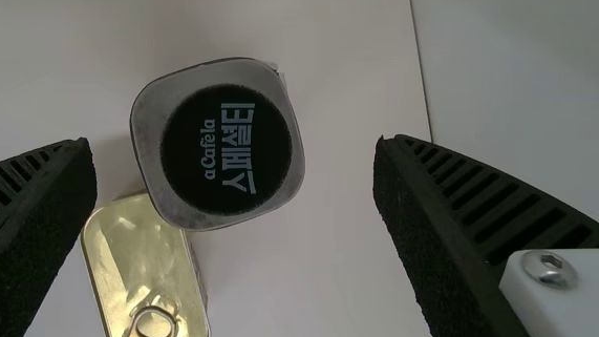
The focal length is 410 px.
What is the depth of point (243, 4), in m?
0.286
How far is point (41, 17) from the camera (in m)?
0.266
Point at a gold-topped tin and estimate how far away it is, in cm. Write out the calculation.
Position in the image: (145, 280)
Opposite edges: (97, 298), (196, 271)
Apparent size = √((196 − 97)² + (298 − 271)²) = 103 px
Physical size ≈ 5.6 cm
Depth = focal length × physical size / apparent size = 410 × 5.6 / 103 = 22.3 cm
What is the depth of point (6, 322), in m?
0.072
